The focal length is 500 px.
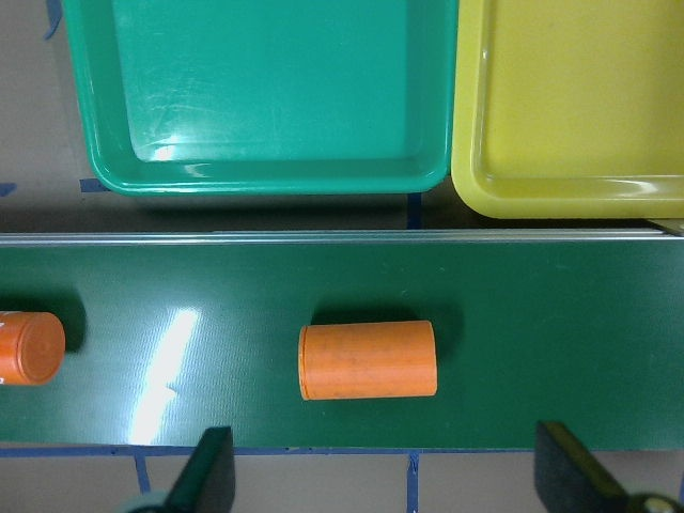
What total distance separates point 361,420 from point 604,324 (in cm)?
17.0

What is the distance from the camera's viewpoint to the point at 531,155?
349mm

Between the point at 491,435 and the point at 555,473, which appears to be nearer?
the point at 555,473

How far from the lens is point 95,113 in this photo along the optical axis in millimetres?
335

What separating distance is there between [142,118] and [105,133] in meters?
0.027

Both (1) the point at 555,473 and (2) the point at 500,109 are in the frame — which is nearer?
(1) the point at 555,473

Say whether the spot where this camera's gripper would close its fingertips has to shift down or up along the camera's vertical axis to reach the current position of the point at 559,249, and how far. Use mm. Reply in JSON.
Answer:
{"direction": "up", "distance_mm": 62}

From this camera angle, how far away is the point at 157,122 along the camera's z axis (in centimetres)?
35.3

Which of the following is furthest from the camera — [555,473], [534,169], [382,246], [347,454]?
[347,454]

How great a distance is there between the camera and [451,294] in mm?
312

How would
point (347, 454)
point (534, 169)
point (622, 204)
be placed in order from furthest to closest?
1. point (347, 454)
2. point (534, 169)
3. point (622, 204)

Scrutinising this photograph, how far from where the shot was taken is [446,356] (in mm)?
325

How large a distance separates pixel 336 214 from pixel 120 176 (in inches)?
6.05

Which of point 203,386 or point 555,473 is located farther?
point 203,386

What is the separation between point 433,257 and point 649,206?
0.502 ft

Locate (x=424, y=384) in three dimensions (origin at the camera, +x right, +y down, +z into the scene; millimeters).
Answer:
(47, 74, 289)

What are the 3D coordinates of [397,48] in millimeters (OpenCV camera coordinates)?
(35, -139, 332)

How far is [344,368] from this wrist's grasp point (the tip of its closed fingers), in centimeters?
12.9

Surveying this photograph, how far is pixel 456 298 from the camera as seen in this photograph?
1.027 feet

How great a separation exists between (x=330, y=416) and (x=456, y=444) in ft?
0.291

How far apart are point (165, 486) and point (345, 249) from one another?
307 millimetres

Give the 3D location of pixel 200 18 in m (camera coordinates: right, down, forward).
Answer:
(-0.096, -0.159, 0.331)

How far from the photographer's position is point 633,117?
0.339 metres

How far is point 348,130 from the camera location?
13.76 inches

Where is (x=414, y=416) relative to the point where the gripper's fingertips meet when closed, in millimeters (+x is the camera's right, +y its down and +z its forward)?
(36, 51, 178)

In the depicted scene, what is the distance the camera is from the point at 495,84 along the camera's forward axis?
1.101ft

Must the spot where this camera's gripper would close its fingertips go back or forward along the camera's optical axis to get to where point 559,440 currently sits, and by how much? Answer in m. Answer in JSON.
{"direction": "back", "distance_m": 0.030}
